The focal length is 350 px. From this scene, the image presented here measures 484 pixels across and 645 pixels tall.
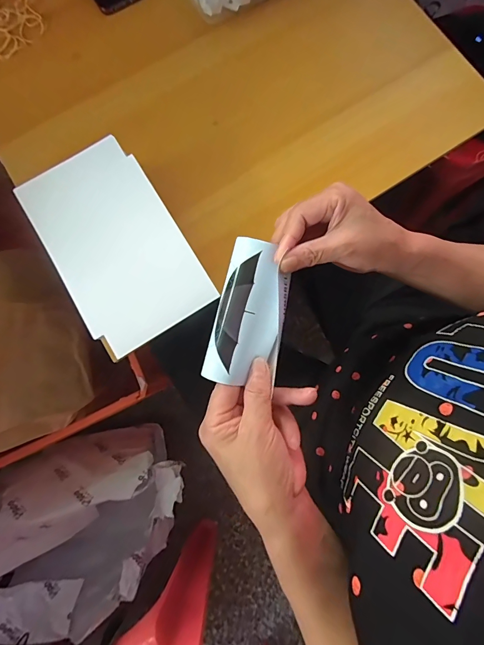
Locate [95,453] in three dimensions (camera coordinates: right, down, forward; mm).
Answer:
(-322, 280, 817)

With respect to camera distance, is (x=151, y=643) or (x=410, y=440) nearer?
(x=410, y=440)

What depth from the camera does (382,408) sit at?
30.1 cm

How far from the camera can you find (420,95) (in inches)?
17.30

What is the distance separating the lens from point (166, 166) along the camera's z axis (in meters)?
0.43

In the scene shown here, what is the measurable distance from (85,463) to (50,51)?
76.0 cm

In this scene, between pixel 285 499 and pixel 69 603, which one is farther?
pixel 69 603

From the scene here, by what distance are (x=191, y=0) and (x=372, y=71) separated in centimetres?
26.0

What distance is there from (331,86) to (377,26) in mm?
106

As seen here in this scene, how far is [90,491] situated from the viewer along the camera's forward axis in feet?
2.40

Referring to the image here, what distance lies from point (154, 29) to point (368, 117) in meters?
0.32

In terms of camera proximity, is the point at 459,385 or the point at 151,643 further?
the point at 151,643

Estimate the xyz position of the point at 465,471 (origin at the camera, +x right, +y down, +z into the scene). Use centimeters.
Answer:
(13.2, 8.6, 21.5)

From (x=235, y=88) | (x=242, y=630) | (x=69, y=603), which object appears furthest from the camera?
(x=242, y=630)

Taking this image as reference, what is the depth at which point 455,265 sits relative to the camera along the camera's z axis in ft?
1.06

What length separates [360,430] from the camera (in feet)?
1.01

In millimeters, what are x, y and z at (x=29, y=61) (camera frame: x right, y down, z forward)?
(-292, -360, 446)

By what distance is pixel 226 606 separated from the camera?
940mm

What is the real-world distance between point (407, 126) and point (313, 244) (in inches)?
12.31

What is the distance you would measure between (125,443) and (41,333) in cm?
34.6

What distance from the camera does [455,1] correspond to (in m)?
0.89

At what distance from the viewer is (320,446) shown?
410 millimetres

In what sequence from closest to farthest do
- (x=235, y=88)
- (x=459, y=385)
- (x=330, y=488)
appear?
(x=459, y=385), (x=330, y=488), (x=235, y=88)
